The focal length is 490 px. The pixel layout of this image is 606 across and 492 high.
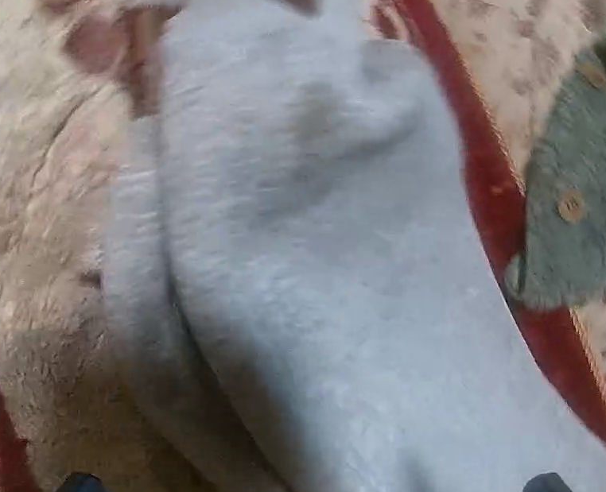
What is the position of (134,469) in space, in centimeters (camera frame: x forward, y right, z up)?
(11.9, -4.7, -6.0)

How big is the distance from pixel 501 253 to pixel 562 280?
0.059m

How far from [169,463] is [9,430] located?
0.157 feet

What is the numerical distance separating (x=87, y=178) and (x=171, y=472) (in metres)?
0.084

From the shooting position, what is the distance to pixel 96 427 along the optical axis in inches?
4.59

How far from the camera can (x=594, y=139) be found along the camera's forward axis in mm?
374

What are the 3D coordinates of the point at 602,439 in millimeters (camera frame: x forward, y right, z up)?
(374, 286, -172)

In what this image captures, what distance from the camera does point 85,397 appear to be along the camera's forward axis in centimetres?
11.7

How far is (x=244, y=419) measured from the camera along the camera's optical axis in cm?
12.9

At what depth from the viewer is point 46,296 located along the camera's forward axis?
11.3 cm

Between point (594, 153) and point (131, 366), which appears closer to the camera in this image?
point (131, 366)

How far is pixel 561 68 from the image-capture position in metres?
0.394

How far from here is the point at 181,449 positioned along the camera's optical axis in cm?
12.8

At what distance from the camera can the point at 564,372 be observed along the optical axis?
379 mm

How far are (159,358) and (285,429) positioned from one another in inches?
1.60

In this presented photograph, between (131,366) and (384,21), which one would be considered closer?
(131,366)

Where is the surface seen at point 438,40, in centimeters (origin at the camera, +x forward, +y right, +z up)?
(35.9, 10.5, 16.9)

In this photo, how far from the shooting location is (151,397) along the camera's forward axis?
12.9cm

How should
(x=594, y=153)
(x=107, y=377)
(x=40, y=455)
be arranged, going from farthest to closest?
1. (x=594, y=153)
2. (x=107, y=377)
3. (x=40, y=455)

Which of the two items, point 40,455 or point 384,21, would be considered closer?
point 40,455

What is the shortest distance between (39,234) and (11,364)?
3.3 centimetres

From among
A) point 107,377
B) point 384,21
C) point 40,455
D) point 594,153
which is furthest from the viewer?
point 594,153
